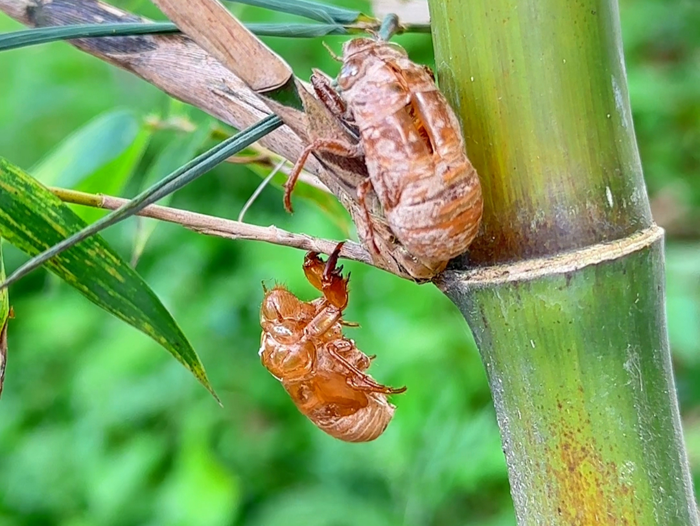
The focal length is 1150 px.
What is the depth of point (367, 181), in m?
0.141
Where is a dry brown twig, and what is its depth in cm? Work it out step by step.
Position in the image: (218, 224)
Opposite edges: (53, 191), (367, 255)
Size in pixels = sqrt((367 - 53)**2 + (255 - 191)**2) = 320 px
True size ~ 4.3 cm
Depth = focal length * true size / size in pixels = 1150 * 4.3 / 320 = 15.5 cm
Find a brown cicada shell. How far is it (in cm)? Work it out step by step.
Position in the image: (405, 150)
Opposite edges: (350, 41), (455, 255)
Size in pixels = sqrt((455 - 350)**2 + (255 - 41)**2) = 238 px
True size ~ 2.9 cm
Depth = focal length * true size / size in pixels = 1150 * 2.9 / 238 = 14.0 cm
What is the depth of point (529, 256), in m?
0.138
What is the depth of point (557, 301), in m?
0.138
